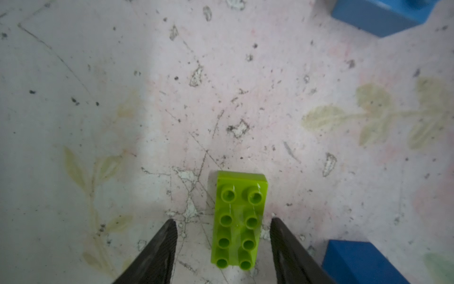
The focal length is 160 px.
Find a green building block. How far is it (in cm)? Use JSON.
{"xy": [242, 189], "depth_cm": 9.8}
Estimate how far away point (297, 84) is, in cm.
9.2
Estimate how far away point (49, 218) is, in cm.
11.8
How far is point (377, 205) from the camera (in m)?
0.11
